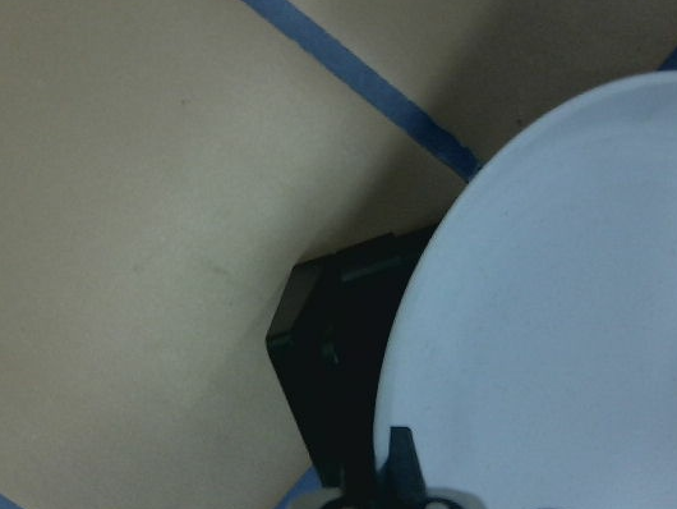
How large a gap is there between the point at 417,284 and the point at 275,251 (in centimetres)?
7.2

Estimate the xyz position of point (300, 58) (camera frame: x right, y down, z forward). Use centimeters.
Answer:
(-1.3, -7.0, 20.9)

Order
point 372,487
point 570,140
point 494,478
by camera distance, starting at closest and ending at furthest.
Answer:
point 372,487 → point 570,140 → point 494,478

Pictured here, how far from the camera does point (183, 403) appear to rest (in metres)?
0.243

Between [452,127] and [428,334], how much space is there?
0.078 m

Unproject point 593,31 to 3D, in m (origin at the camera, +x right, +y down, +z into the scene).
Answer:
(0.088, -0.077, 0.205)

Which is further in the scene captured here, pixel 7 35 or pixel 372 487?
pixel 7 35

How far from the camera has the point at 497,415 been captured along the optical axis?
0.200 meters

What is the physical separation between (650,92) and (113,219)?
0.187m

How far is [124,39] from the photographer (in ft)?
0.685

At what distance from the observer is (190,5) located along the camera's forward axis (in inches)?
8.10

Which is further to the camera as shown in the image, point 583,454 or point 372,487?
point 583,454

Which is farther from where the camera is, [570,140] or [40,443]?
[40,443]

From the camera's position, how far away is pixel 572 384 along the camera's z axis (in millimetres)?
205

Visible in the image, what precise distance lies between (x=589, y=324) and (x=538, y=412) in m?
0.035

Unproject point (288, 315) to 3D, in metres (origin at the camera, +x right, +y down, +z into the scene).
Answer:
(-0.015, 0.018, 0.176)

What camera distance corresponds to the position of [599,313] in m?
0.202

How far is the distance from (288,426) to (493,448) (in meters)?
0.086

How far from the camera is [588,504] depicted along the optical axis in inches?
8.29

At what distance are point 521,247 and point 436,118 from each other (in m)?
0.058

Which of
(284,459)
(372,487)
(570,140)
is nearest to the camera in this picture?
(372,487)

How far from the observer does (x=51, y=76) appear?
212 mm

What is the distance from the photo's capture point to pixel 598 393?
208 millimetres
